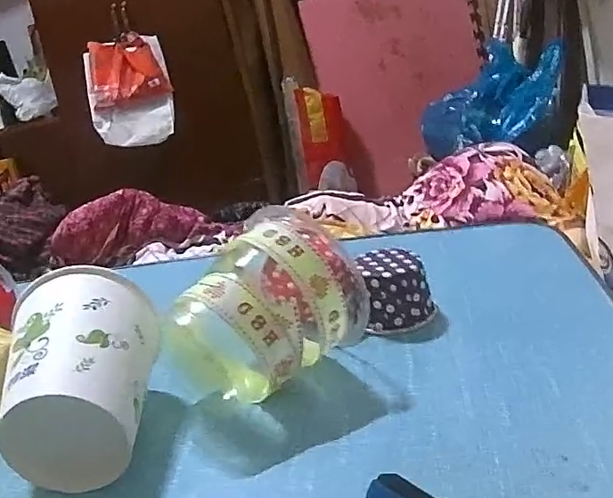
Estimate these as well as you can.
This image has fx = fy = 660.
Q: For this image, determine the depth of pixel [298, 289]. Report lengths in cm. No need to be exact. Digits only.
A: 27
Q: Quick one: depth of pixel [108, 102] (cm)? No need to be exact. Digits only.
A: 245
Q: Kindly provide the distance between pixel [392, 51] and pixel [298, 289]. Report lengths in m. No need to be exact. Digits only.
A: 2.64
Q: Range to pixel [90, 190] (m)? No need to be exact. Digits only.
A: 2.66
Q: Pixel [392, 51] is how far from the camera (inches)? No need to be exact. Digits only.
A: 108
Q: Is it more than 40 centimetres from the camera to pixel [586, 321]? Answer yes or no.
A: no
